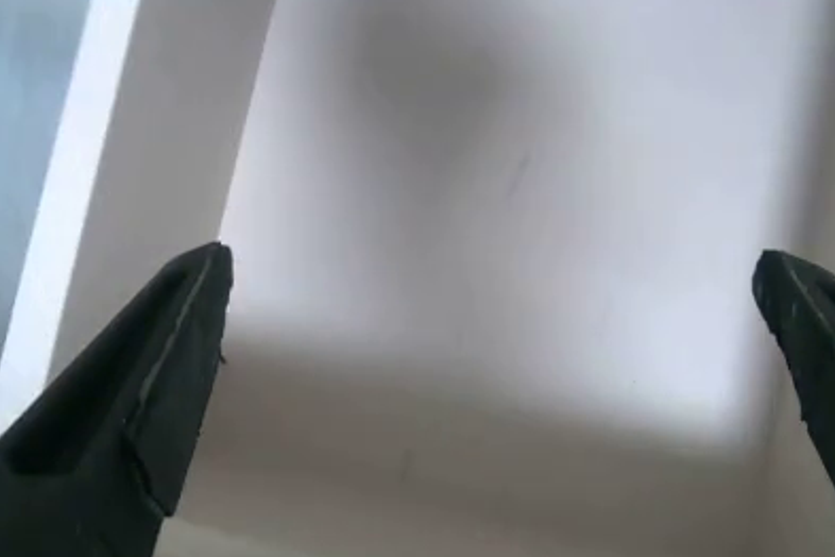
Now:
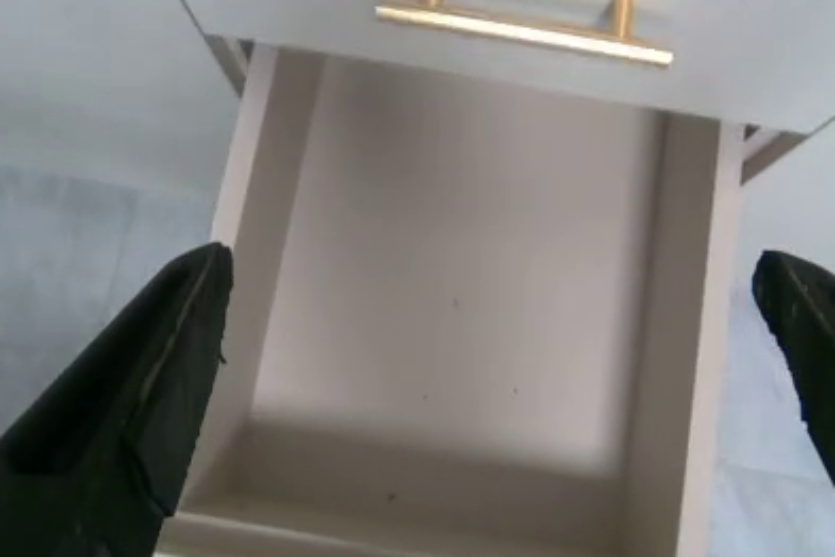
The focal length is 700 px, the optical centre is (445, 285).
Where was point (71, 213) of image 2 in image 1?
[38, 75]
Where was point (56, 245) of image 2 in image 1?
[20, 114]
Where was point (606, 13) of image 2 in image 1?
out of view
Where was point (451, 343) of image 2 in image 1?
[514, 241]
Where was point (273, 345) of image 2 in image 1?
[246, 228]
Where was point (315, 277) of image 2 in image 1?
[315, 129]
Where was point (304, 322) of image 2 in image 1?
[296, 196]
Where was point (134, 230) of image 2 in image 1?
hidden
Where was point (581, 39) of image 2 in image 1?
out of view
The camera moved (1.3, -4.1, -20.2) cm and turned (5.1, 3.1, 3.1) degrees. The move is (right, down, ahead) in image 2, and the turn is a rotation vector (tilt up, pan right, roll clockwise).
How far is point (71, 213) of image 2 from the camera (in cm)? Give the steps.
In image 1: (38, 75)
Lens distortion: small
Without the rotation = (38, 75) rotated by (-5.1, -3.1, -3.1) degrees = (-14, 159)
Disparity in x = -14 - 71 = -85 px
Pixels from centre = -14 - 445 = -459 px
Depth = (focal length · move right - pixels from centre · move ahead) / disparity = (700 · 1.3 - (-459) · (-20.2)) / (-85) = (910 - 9271.8) / (-85) = -8361.8 / (-85) = 98.4 cm
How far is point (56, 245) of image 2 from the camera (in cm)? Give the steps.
In image 1: (20, 114)
Lens distortion: small
Without the rotation = (20, 114) rotated by (-5.1, -3.1, -3.1) degrees = (-33, 198)
Disparity in x = -33 - 56 = -89 px
Pixels from centre = -33 - 445 = -478 px
Depth = (focal length · move right - pixels from centre · move ahead) / disparity = (700 · 1.3 - (-478) · (-20.2)) / (-89) = (910 - 9655.6) / (-89) = -8745.6 / (-89) = 98.3 cm
